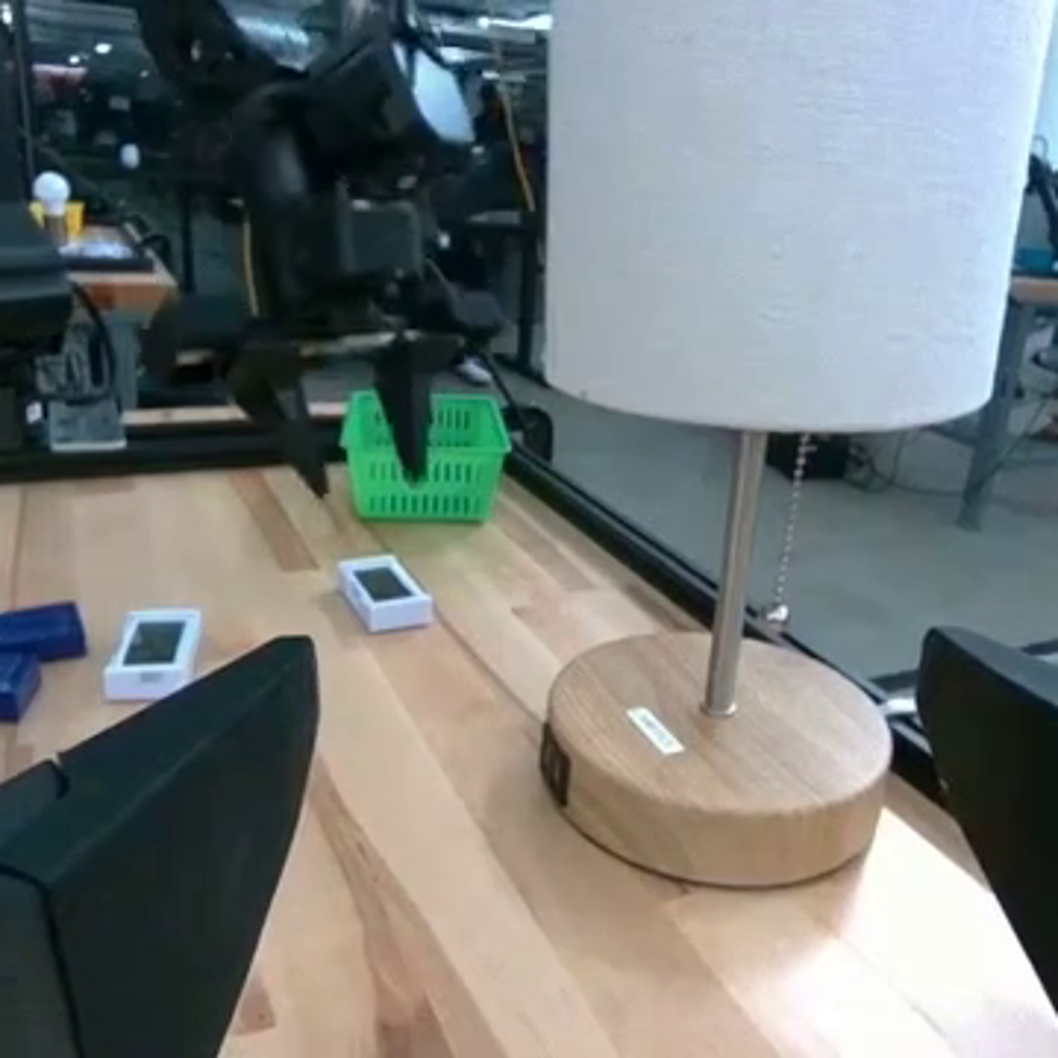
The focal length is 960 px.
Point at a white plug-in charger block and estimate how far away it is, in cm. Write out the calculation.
Location: (392, 603)
Endpoints: (346, 599), (421, 588)
Apparent size = √((421 − 346)² + (599 − 588)²) = 76 px
Actual size ≈ 4.1 cm
Depth = focal length × actual size / apparent size = 960 × 4.1 / 76 = 51.8 cm
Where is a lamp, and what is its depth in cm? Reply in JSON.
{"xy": [789, 148], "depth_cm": 25.3}
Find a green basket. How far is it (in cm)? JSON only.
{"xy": [451, 498], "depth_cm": 65.2}
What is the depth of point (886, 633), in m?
2.506
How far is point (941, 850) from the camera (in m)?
0.368
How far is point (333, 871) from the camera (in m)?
0.339
